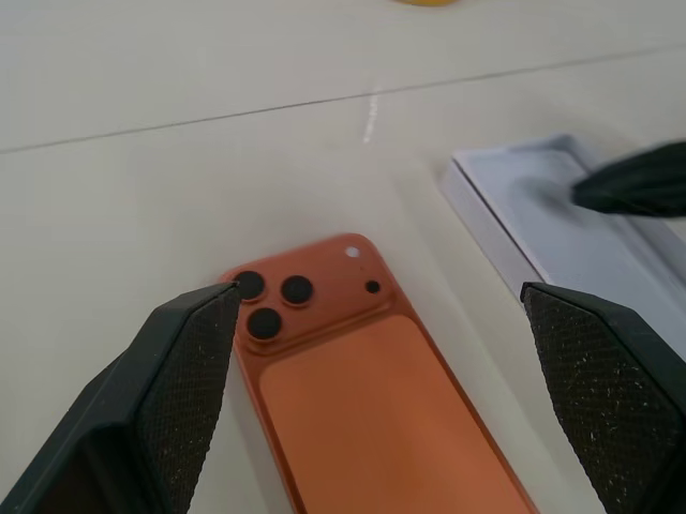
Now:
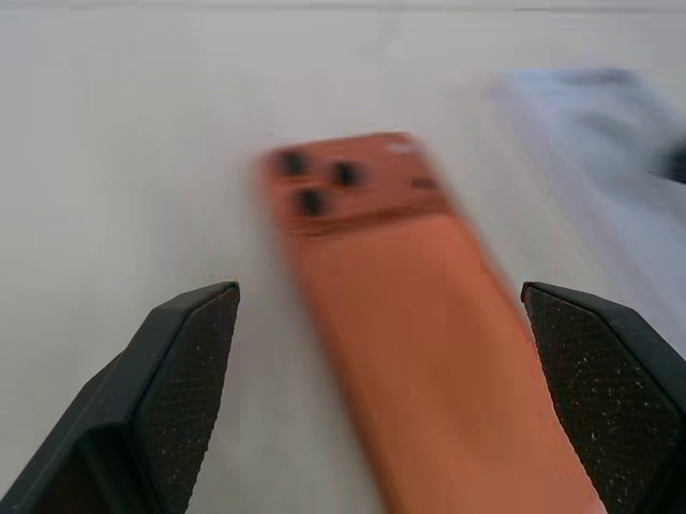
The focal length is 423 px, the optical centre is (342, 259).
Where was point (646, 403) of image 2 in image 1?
on the gripper
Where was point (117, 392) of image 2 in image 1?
on the gripper
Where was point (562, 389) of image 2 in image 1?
on the gripper
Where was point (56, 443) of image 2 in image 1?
on the gripper
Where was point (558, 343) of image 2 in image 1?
on the gripper
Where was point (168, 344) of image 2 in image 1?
on the gripper
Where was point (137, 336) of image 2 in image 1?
on the gripper
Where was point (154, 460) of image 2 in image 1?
on the gripper
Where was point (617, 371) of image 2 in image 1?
on the gripper
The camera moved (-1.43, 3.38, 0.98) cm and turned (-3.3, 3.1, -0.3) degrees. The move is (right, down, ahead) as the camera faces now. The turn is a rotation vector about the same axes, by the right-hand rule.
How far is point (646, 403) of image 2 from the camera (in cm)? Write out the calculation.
Match in image 1: it moves with the camera, so can't triangulate
Depth by eye ≈ 6.1 cm
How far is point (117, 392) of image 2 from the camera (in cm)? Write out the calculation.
Match in image 1: it moves with the camera, so can't triangulate
Depth by eye ≈ 5.8 cm
